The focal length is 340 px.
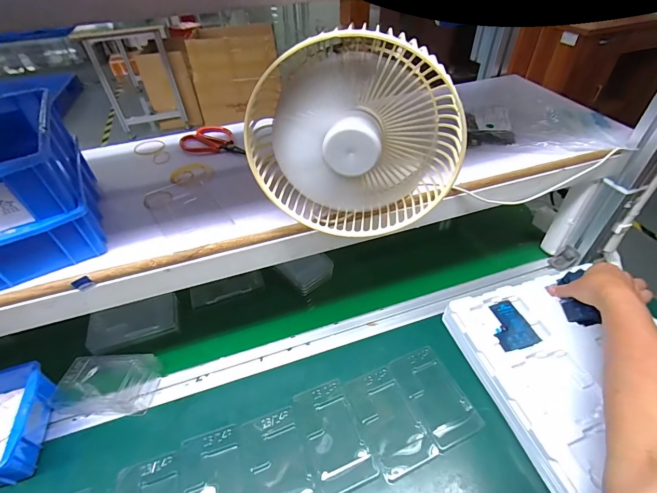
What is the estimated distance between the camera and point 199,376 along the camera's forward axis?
1.698 ft

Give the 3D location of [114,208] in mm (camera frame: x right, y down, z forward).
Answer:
(-277, -49, 442)

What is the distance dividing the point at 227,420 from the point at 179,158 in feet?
1.281

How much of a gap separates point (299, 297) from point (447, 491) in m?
0.363

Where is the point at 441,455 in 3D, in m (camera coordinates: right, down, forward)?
(0.141, 0.261, 0.426)

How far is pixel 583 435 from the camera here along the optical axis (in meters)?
0.404

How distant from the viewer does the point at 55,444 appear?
0.449 meters

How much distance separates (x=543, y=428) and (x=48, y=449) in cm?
62.6

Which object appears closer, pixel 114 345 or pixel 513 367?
pixel 513 367

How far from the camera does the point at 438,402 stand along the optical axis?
472 millimetres

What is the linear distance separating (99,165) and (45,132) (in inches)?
8.71

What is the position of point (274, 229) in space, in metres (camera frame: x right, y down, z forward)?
(-0.064, -0.020, 0.405)

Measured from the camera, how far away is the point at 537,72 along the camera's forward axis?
2210 millimetres

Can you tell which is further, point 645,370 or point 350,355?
point 350,355

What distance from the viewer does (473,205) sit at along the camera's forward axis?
484 millimetres

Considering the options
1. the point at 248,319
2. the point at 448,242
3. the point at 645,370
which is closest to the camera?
the point at 645,370

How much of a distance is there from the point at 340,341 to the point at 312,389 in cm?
9.5

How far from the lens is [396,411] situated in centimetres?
46.3

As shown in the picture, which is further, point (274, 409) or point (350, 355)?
point (350, 355)

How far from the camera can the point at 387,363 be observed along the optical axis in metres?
0.509

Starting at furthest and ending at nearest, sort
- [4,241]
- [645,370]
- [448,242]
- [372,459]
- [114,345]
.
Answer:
[448,242]
[114,345]
[372,459]
[645,370]
[4,241]

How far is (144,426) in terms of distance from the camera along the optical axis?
457 mm

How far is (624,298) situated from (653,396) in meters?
0.133
